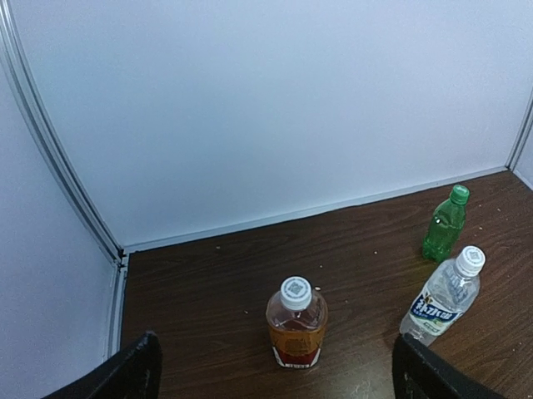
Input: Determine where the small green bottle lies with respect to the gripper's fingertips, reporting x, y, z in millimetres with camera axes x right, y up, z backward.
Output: (291, 25, -320)
